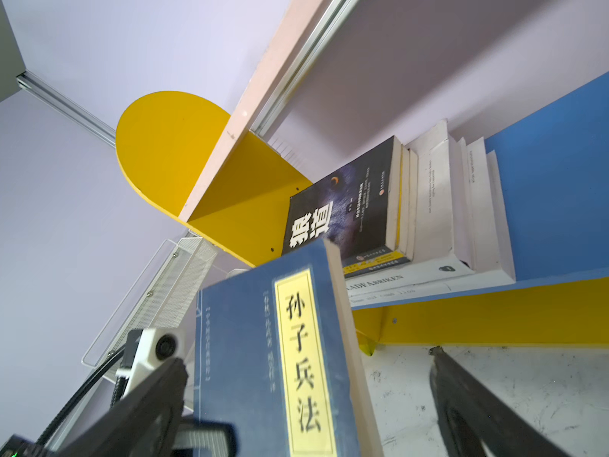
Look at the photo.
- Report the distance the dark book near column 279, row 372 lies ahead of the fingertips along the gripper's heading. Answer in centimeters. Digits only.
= 4.4
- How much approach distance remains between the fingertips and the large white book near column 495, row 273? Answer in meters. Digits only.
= 0.121
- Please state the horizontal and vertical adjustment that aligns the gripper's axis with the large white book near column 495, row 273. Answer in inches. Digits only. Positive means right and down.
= (6.5, 1.9)
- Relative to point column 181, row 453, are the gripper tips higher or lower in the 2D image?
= higher
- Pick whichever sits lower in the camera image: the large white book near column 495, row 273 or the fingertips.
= the fingertips
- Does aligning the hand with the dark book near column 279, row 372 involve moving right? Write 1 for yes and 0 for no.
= 0
